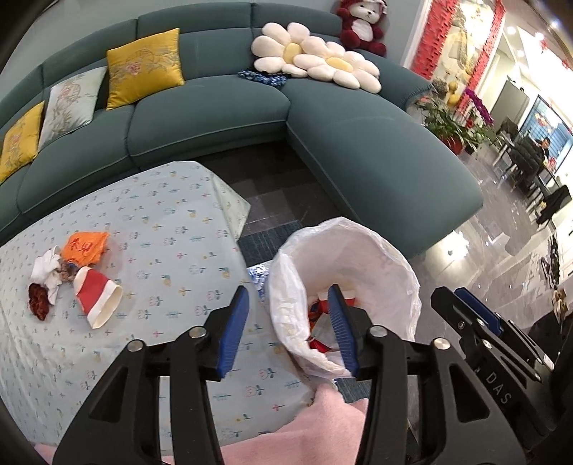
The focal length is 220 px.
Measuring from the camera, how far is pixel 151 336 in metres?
0.25

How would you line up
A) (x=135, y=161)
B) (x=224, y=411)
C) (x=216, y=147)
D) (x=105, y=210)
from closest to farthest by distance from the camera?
(x=224, y=411), (x=105, y=210), (x=135, y=161), (x=216, y=147)

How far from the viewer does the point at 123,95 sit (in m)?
0.70

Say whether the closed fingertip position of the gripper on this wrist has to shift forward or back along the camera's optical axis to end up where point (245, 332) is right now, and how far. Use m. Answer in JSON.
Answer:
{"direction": "forward", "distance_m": 0.151}

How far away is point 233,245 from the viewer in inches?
14.18

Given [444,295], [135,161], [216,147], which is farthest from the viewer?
[216,147]

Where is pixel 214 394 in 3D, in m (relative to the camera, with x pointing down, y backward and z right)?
(0.216, -0.223, -0.097)

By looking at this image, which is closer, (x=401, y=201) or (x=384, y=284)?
(x=384, y=284)

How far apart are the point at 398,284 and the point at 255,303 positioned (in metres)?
0.26

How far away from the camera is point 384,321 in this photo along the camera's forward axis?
365 mm

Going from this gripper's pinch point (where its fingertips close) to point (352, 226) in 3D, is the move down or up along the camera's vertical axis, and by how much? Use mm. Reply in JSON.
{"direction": "up", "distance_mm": 45}

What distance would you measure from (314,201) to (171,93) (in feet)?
2.84

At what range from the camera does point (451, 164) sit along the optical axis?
2.387ft

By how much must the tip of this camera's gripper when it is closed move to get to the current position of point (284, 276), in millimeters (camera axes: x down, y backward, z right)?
(24, -161, -3)

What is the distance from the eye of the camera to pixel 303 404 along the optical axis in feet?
0.76

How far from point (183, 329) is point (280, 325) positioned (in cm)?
14.2

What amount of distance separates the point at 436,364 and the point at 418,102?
193.0cm

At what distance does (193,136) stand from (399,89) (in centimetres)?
121.4

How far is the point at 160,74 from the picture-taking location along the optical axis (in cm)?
73.0

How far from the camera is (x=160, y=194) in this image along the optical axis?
399mm

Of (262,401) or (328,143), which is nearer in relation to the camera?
(262,401)

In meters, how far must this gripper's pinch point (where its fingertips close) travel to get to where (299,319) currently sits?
0.16

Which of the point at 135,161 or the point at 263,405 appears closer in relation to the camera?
the point at 263,405

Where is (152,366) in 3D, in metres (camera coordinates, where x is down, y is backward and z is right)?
(0.052, -0.062, -0.052)

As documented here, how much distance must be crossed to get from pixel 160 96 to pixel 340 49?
3.704ft

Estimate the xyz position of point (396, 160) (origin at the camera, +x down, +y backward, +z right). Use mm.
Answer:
(-235, -635, 361)

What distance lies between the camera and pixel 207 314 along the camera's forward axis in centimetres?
28.8
